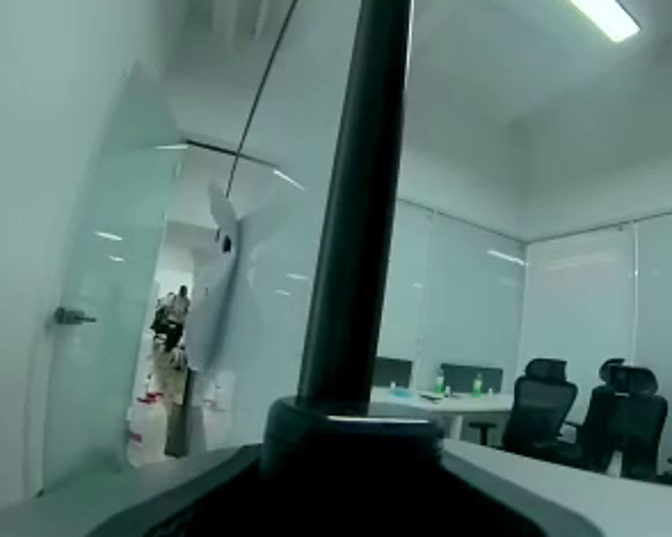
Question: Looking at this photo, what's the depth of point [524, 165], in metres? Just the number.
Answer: 3.2

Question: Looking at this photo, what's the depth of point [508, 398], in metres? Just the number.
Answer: 2.6

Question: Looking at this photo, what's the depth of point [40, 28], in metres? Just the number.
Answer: 0.7

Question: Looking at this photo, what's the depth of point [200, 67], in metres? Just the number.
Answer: 2.3

